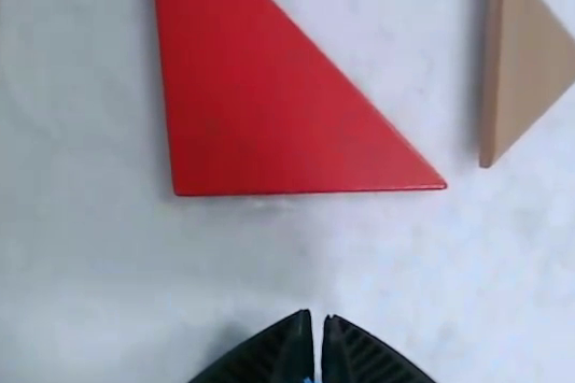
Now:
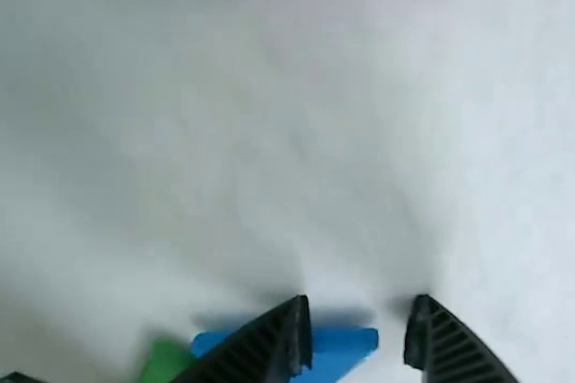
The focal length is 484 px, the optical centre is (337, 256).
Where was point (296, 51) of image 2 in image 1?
[326, 256]
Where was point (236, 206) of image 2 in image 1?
hidden
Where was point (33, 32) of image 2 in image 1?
[127, 263]
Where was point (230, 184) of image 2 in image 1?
hidden
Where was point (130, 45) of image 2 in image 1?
[204, 265]
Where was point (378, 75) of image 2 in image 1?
[385, 265]
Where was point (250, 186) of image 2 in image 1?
hidden
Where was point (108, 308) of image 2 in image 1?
out of view
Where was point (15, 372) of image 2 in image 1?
out of view
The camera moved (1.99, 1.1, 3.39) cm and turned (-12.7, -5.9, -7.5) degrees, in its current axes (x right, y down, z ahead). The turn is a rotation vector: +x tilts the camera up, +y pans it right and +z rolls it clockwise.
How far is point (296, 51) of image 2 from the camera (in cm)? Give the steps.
Match in image 1: (326, 256)
Lens distortion: small
Corrected for the turn = (326, 256) rotated by (12.7, 5.9, 7.5) degrees = (384, 149)
Shift in y = 149 - 51 = 98 px
Pixels from centre = 149 - 256 = -107 px
Depth = (focal length * move down - pixels from centre * move ahead) / shift = (484 * 1.1 - (-107) * 3.39) / 98 = (532.4 - (-362.73)) / 98 = 895.13 / 98 = 9.1 cm
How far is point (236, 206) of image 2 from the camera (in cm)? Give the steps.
Match in image 1: hidden, so can't triangulate
Depth by eye: about 10.8 cm
